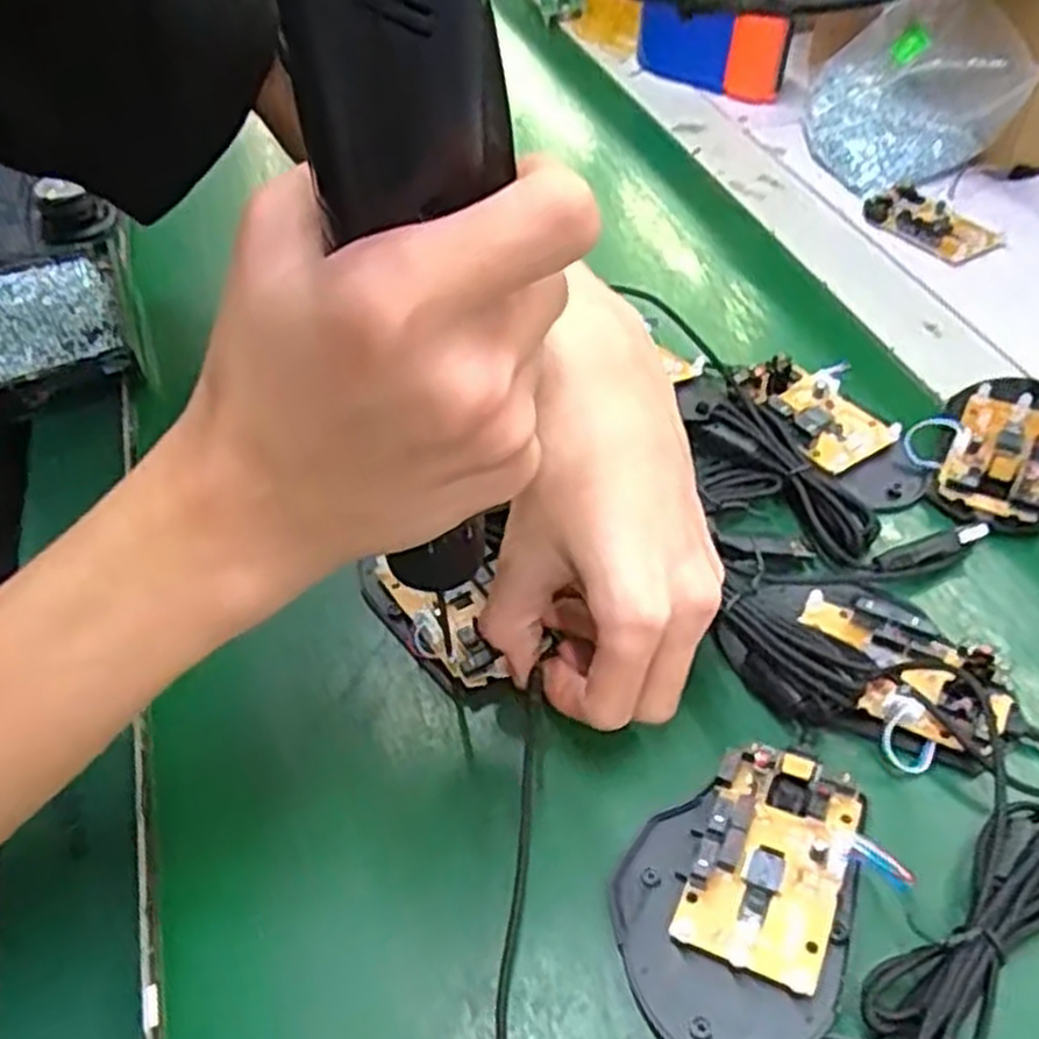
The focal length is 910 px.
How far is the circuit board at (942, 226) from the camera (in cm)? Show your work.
Edge pixels: (875, 195), (989, 253)
Physical size ≈ 7.8 cm
Size in pixels = √((989 − 875)² + (253 − 195)²) = 128 px
Distance = focal length × physical size ÷ size in pixels = 910 × 7.8 ÷ 128 = 55.5 cm
